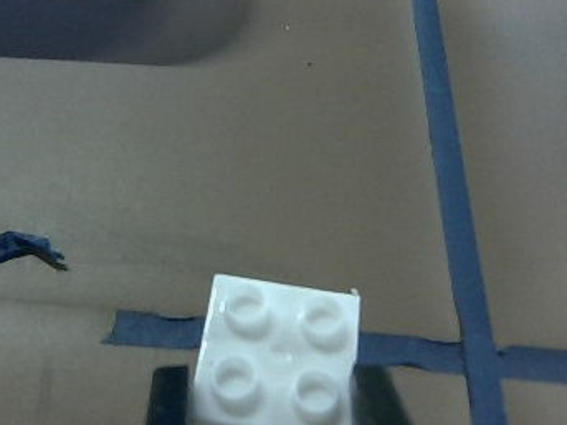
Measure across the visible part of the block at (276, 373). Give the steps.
Actual span: about 3.0 cm
Endpoints: (198, 364), (348, 383)
Apparent span = sqrt((348 - 198)^2 + (383 - 364)^2) = 151 px
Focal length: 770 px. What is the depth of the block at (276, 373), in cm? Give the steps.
Depth = focal length * actual span / apparent span = 770 * 3.0 / 151 = 15.3 cm
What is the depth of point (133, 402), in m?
0.204
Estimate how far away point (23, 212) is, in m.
0.235
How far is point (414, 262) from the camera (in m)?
0.235
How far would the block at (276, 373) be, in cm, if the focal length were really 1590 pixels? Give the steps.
Depth = focal length * actual span / apparent span = 1590 * 3.0 / 151 = 31.6 cm
